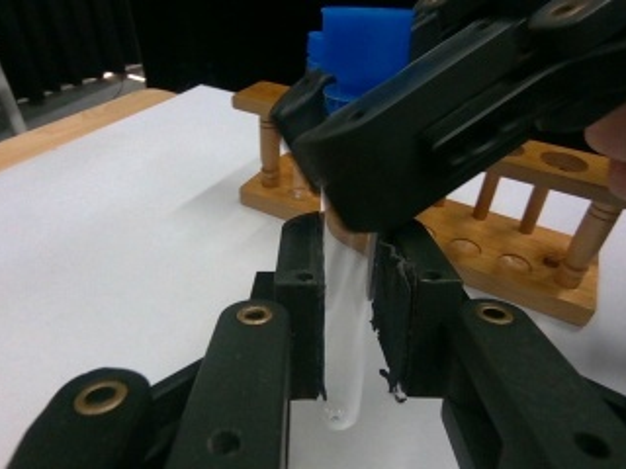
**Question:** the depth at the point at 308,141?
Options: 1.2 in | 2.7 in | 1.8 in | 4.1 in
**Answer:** 2.7 in

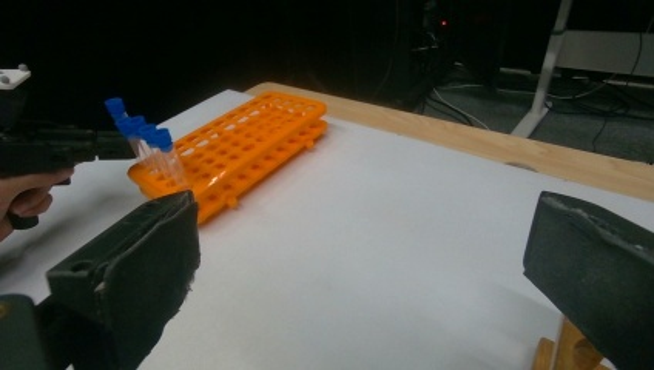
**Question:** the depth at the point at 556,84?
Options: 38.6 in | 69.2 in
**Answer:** 69.2 in

